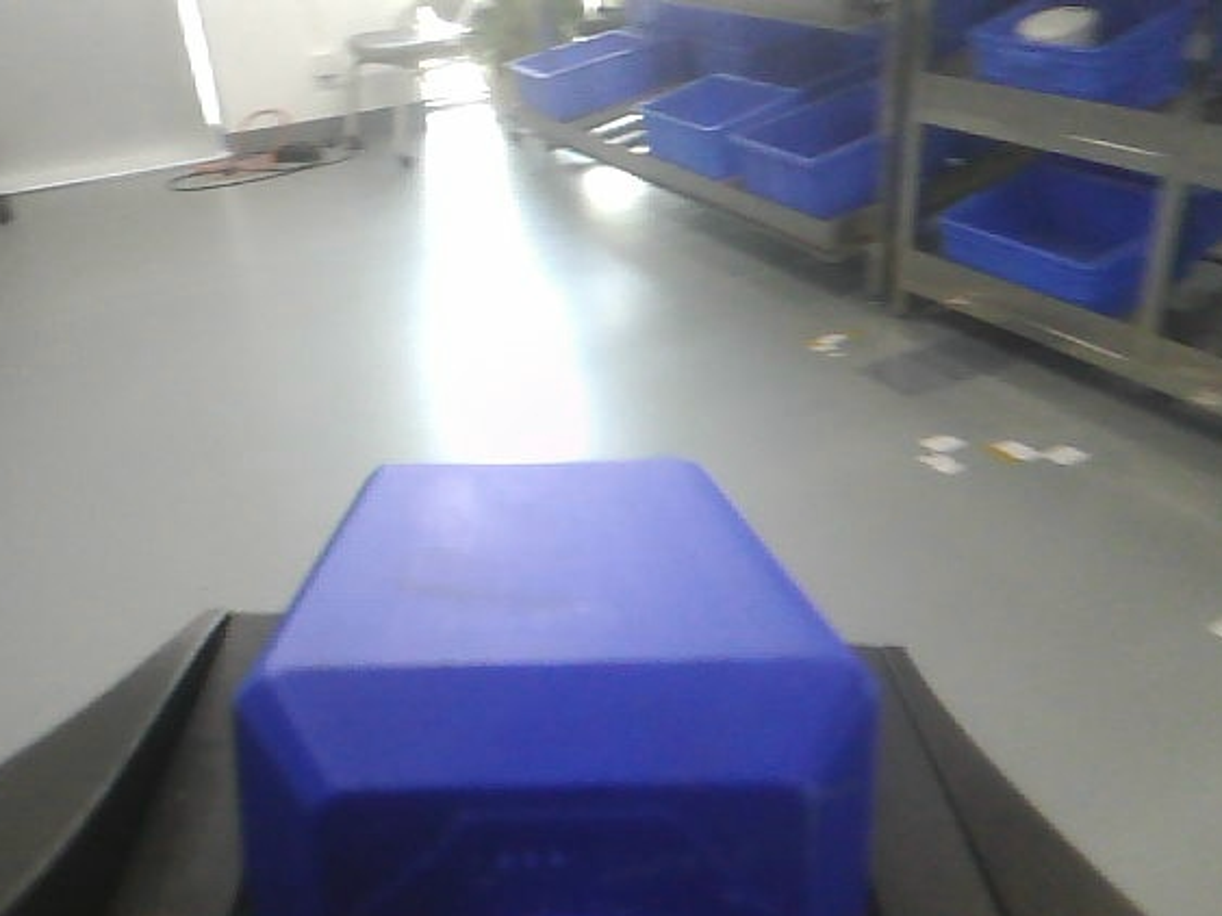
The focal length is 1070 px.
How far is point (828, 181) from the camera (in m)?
2.548
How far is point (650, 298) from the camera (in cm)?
282.4
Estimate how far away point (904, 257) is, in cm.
249.8
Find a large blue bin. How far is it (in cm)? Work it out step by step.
Position in the image: (558, 736)
Edge pixels: (239, 751), (871, 751)
Size in pixels = 871 - 239 = 632 px
Actual size ~ 4.3 cm
Distance from the camera = focal length * actual size / size in pixels = 1070 * 4.3 / 632 = 7.3 cm
